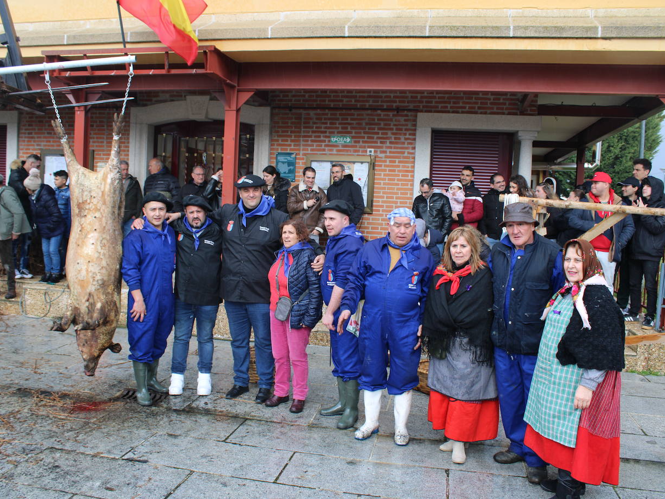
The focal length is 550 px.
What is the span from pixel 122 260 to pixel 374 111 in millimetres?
5657

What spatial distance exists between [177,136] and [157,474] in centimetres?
795

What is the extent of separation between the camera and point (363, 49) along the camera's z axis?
677 cm

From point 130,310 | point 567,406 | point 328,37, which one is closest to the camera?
point 567,406

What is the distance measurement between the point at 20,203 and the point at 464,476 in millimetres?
7345

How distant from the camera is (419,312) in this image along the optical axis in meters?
4.12

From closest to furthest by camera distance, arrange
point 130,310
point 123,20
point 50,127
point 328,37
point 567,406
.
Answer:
point 567,406 < point 130,310 < point 328,37 < point 123,20 < point 50,127

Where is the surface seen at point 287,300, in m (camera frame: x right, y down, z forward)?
(-0.38, 0.44, 4.68)

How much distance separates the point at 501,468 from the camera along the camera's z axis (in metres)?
3.86

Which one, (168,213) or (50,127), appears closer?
(168,213)

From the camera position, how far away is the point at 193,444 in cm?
402

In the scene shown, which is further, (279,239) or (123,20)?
(123,20)

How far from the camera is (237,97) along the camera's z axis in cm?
779

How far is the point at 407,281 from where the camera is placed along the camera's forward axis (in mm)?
4067

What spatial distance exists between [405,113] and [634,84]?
3.34m

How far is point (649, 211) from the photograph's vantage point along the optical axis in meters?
4.44

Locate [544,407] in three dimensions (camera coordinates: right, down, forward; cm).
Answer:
(132, 98, 346)

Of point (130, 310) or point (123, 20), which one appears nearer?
point (130, 310)

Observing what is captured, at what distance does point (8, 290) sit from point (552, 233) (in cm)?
770

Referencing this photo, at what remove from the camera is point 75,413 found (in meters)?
4.53

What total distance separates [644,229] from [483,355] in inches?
152

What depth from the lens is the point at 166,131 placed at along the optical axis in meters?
10.3

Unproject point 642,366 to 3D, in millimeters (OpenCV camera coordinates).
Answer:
(3441, 1298, 6215)
